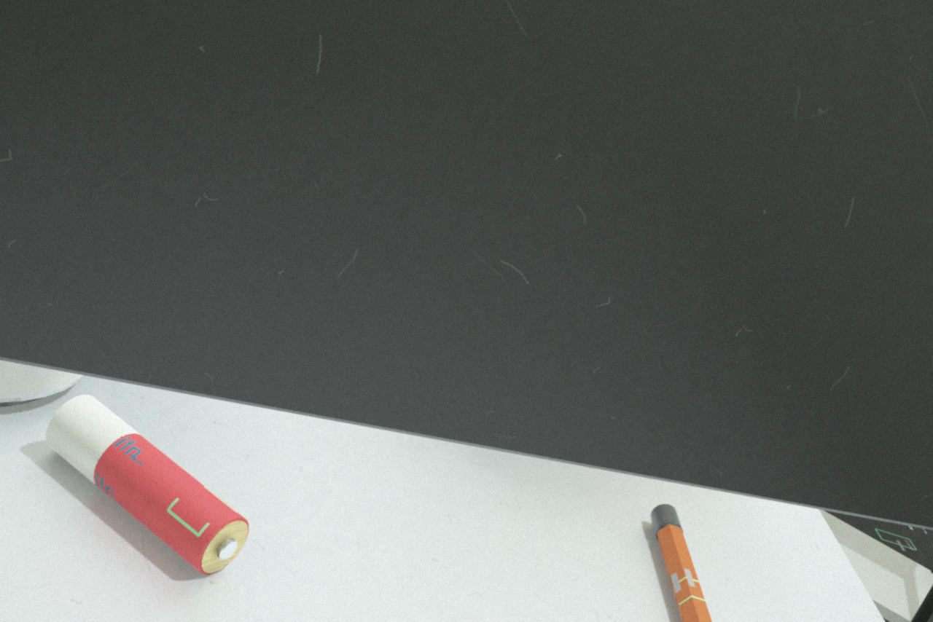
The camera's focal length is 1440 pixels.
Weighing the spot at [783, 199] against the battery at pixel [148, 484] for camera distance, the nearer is the spot at [783, 199].
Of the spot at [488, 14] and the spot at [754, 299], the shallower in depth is the spot at [488, 14].
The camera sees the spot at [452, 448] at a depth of 39.7cm.
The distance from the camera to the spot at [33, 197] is 17.6cm.
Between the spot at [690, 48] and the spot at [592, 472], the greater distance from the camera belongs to the spot at [592, 472].
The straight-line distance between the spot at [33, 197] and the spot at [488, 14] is 6.1cm.
